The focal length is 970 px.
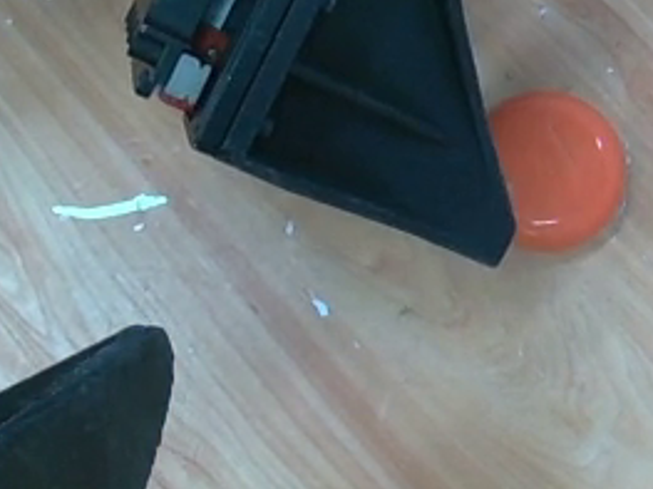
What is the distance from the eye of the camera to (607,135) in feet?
0.924

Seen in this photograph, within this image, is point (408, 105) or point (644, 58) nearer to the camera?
point (408, 105)

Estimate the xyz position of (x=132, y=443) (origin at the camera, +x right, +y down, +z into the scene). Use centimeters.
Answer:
(-2.7, 2.8, 14.4)

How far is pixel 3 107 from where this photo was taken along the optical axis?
320mm

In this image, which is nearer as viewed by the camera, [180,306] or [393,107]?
[393,107]

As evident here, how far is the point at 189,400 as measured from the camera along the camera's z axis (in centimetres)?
29.8

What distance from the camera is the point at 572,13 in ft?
1.011

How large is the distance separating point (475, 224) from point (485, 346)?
6.9 centimetres

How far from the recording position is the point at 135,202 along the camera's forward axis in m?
0.311

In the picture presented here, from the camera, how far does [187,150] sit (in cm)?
31.2

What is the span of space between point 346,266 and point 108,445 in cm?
17.1

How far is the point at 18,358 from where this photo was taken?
1.003 ft

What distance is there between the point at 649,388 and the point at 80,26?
212 millimetres

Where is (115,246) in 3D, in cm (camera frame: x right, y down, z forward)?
(-6.3, 0.1, 30.9)

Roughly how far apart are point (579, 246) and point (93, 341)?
150 millimetres

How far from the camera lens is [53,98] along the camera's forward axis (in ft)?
1.047

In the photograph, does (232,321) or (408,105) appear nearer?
(408,105)

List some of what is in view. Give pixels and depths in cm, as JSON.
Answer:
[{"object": "case", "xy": [557, 167], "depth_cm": 28.0}]
